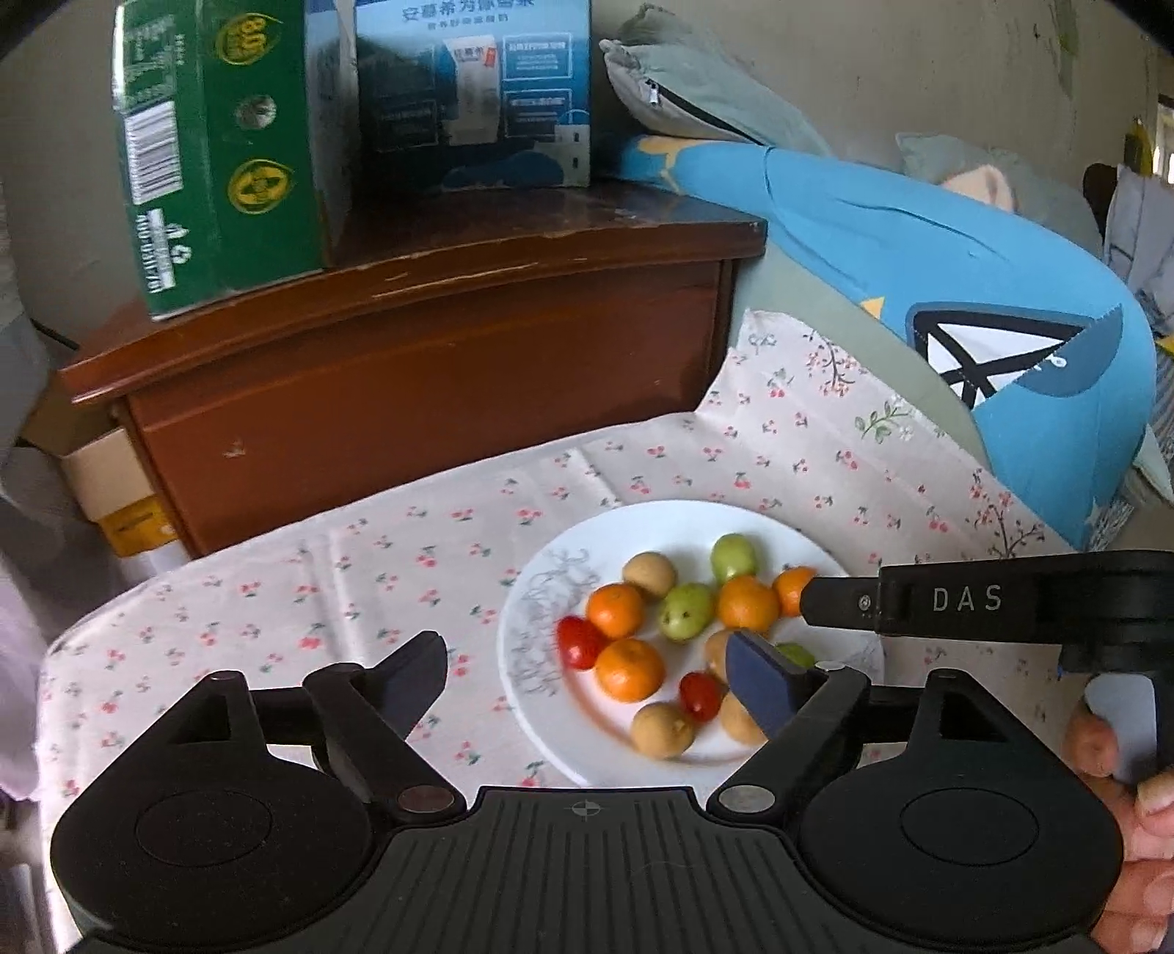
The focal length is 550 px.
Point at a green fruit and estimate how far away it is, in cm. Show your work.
Location: (687, 610)
Edge pixels: (686, 583), (686, 640)
Size in the image = 640 − 583 = 57 px
Actual size ≈ 3.0 cm
Distance from the camera = focal length × actual size ÷ size in the image = 550 × 3.0 ÷ 57 = 28.9 cm
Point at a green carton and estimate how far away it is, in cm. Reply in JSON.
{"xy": [271, 220], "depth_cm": 22.5}
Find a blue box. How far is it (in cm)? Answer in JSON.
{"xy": [475, 94], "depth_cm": 40.9}
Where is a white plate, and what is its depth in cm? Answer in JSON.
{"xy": [577, 726], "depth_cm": 23.9}
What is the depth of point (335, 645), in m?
0.280
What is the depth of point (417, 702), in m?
0.118
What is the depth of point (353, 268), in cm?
26.2
